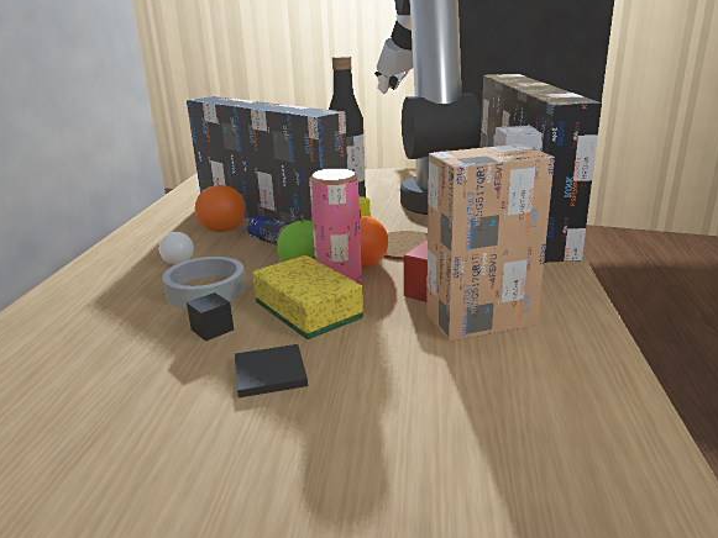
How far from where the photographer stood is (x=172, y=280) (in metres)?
0.69

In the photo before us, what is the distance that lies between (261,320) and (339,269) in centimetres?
10.3

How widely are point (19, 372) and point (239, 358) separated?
0.672 feet

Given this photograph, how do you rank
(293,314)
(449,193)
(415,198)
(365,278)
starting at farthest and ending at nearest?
(415,198), (365,278), (293,314), (449,193)

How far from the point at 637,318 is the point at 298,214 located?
1.92 metres

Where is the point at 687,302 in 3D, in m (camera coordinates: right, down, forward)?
(1.366, 0.141, 2.421)

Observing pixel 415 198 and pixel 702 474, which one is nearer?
pixel 702 474

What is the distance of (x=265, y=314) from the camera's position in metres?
0.64

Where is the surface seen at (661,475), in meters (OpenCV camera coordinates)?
(0.207, 0.142, 0.400)

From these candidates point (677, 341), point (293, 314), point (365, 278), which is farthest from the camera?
point (677, 341)

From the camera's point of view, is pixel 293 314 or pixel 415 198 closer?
pixel 293 314

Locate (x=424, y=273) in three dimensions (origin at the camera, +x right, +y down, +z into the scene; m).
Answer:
(0.071, 0.005, 0.632)

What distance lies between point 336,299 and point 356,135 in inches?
16.15

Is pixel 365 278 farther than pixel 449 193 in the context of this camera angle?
Yes

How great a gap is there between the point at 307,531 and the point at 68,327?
38.6 centimetres

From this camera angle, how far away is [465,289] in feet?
1.80

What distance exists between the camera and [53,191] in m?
0.90

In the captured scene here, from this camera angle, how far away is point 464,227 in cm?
52.4

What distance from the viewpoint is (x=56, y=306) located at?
66.9 centimetres

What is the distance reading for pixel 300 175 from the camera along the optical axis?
0.81m

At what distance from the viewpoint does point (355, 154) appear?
0.93m

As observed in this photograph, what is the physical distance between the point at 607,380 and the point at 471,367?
115 millimetres

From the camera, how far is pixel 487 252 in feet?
1.77
